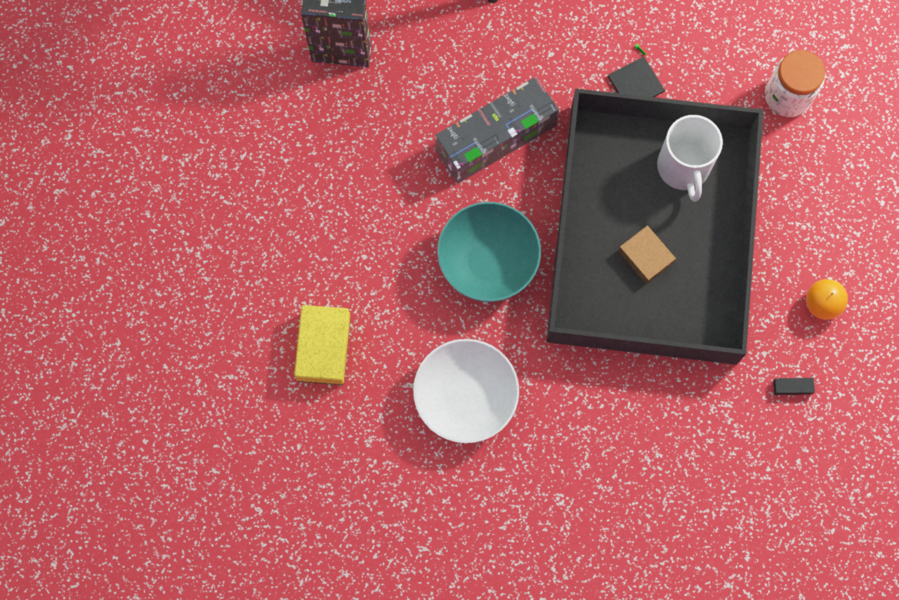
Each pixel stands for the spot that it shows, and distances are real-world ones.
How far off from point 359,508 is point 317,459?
0.329 ft

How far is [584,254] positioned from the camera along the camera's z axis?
2330 millimetres

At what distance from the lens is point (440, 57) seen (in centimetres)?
242.0

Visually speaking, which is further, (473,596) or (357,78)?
(357,78)

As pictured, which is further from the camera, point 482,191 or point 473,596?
point 482,191

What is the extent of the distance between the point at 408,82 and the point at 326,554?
0.778 metres

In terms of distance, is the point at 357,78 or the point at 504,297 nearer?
the point at 504,297

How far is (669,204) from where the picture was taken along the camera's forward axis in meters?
2.352

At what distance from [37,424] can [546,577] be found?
81.9 centimetres

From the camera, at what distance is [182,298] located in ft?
7.596

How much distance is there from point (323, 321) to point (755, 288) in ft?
2.246

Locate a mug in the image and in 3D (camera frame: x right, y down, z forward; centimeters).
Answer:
(690, 154), at (39.0, -23.6, 236.9)

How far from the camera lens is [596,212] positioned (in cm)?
234.8

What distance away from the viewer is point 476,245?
91.86 inches

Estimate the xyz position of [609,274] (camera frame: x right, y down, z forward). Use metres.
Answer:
(0.255, -0.041, 2.322)

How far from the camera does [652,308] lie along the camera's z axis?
2308 millimetres

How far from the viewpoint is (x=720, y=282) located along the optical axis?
2.319 m

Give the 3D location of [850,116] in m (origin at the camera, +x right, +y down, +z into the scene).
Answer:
(0.656, -0.299, 2.393)
